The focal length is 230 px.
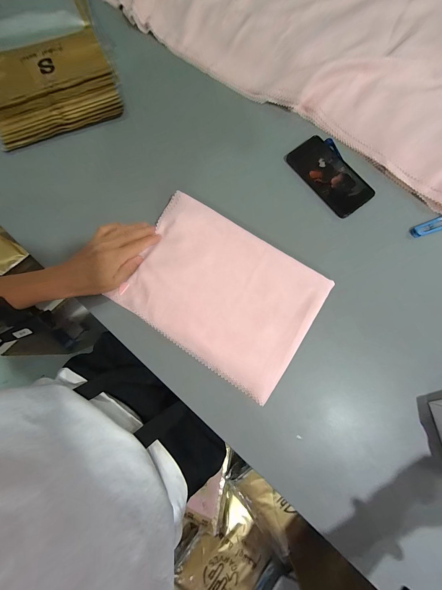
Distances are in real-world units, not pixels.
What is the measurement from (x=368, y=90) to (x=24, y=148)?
2.230 feet

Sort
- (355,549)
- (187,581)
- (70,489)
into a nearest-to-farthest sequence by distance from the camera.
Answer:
(70,489) → (355,549) → (187,581)

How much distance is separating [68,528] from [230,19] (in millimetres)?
872

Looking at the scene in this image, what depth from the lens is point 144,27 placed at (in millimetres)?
508

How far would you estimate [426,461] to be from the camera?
335 millimetres

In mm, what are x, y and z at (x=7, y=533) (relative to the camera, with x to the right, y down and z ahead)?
(-175, 195, 185)

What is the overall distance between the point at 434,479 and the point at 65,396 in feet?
1.874

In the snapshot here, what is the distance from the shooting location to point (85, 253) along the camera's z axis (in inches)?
13.61

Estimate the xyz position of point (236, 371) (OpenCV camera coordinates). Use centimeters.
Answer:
(2.4, 11.9, 35.2)

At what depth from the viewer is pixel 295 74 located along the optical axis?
437 mm

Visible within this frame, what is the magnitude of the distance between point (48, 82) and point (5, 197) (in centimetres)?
25.8

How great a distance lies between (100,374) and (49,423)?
99 mm

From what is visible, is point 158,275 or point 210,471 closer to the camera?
point 158,275

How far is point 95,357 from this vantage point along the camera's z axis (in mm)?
430

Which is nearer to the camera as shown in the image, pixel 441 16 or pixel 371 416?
pixel 371 416

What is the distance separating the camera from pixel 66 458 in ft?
0.936

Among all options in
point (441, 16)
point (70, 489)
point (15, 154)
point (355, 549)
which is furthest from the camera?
point (441, 16)

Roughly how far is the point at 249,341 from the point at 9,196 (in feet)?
2.026

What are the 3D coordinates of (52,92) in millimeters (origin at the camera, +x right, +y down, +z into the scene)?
(-329, -395, 441)

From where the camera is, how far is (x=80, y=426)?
1.098 ft

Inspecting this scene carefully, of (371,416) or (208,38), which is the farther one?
(208,38)

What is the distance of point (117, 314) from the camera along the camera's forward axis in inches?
15.37

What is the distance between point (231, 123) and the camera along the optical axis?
0.490 m
